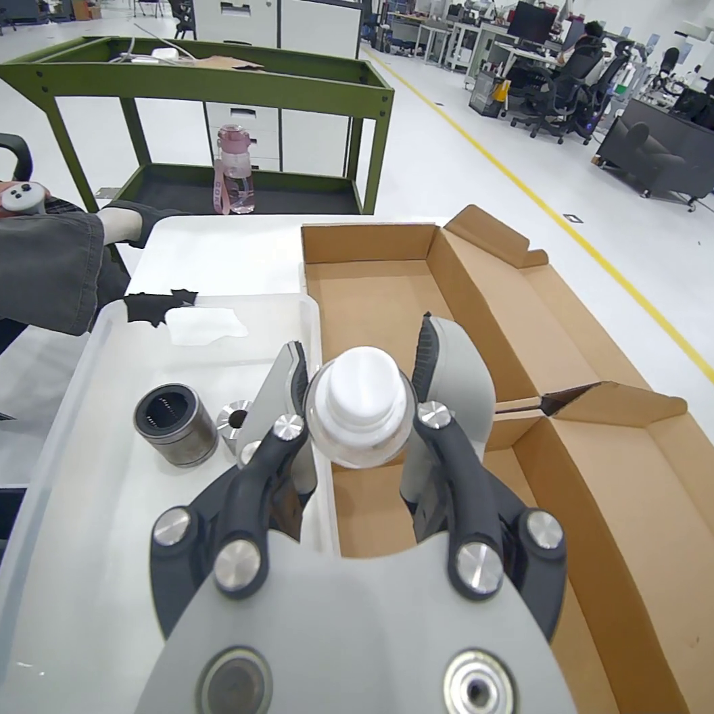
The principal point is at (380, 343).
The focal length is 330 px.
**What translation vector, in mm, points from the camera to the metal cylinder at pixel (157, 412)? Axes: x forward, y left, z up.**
(281, 192, -62)

